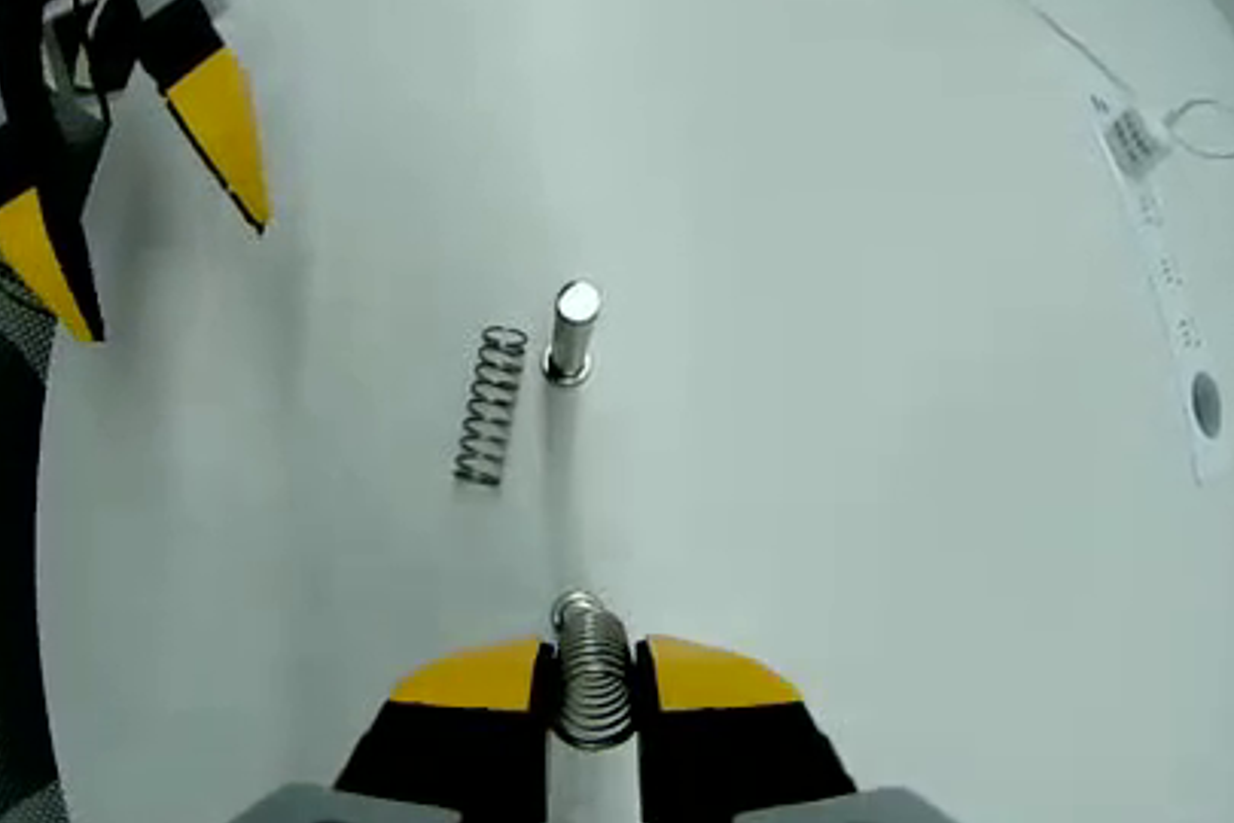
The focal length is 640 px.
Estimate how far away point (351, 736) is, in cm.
17.3
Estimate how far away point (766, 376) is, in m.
0.23
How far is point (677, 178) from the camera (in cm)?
25.5
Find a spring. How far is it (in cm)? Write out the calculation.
Position in the image: (501, 349)
Opposite edges: (474, 483), (507, 328)
Apparent span = √((507 − 474)² + (483 − 328)²) = 158 px
Real span ≈ 5.5 cm
Distance = focal length × real span / apparent span = 640 × 5.5 / 158 = 22.3 cm
